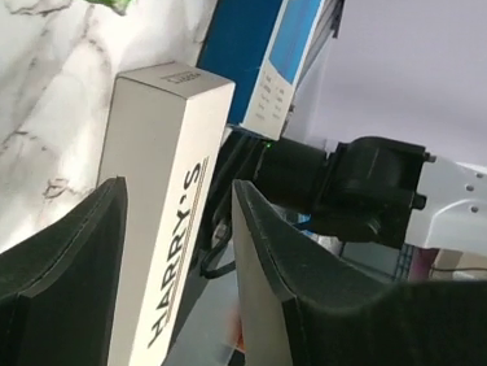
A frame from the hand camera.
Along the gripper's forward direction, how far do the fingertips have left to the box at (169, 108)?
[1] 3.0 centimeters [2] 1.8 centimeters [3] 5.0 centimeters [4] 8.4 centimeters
[3] 5.0 centimeters
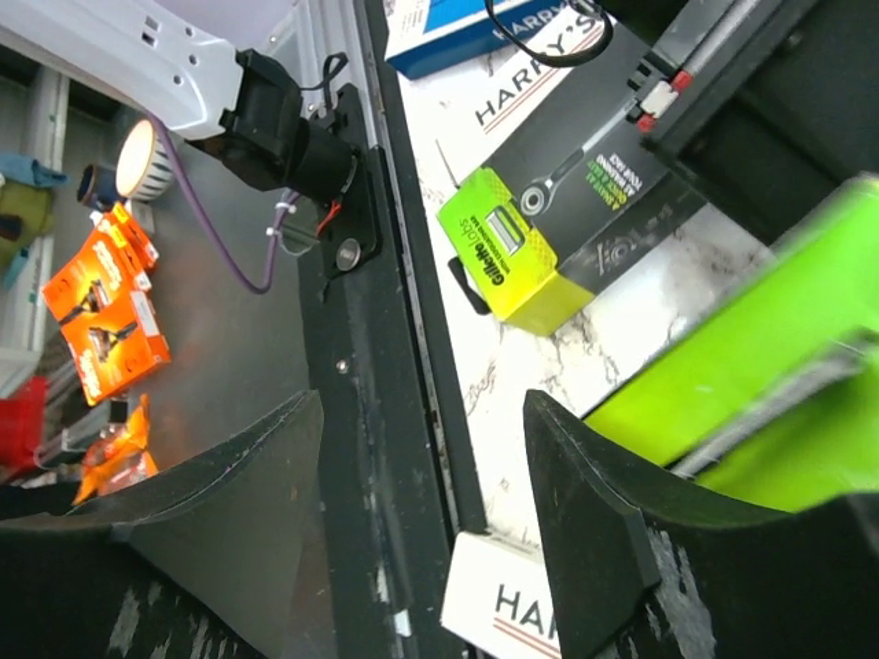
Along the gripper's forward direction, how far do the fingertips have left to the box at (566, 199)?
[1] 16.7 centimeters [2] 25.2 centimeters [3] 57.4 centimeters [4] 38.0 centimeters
[1] 16.7 centimeters
